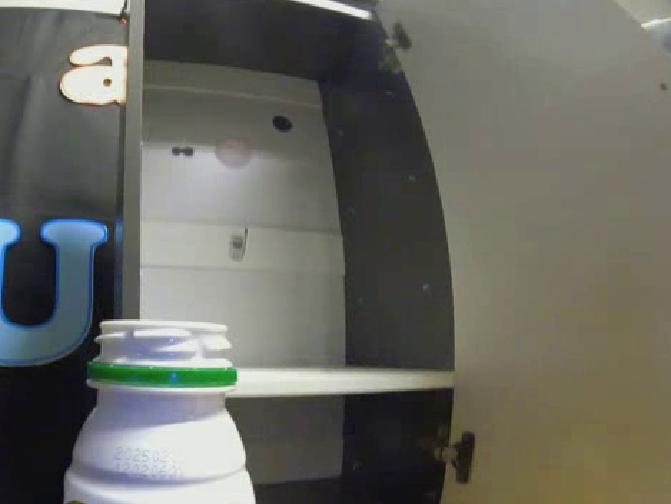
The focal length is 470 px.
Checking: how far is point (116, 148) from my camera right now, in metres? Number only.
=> 0.825
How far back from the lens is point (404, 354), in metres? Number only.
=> 0.604
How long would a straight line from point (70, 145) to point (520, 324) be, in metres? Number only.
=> 0.824
